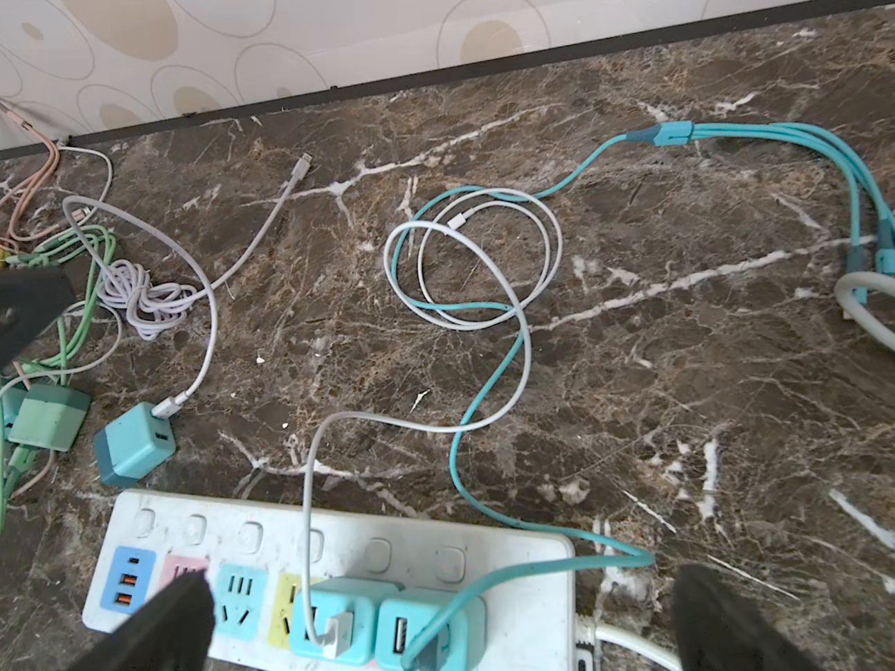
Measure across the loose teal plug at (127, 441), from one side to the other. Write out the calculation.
Actual size ≈ 4.6 cm
Opposite edges: (112, 421), (150, 471)
Size in pixels = sqrt((150 - 112)^2 + (471 - 421)^2) = 63 px
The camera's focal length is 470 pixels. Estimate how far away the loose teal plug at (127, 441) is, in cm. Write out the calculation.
Depth = focal length * actual size / size in pixels = 470 * 4.6 / 63 = 34.3 cm
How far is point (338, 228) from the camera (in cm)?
38.3
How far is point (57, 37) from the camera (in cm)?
46.8
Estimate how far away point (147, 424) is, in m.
0.338
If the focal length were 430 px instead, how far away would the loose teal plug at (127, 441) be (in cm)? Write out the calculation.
Depth = focal length * actual size / size in pixels = 430 * 4.6 / 63 = 31.4 cm
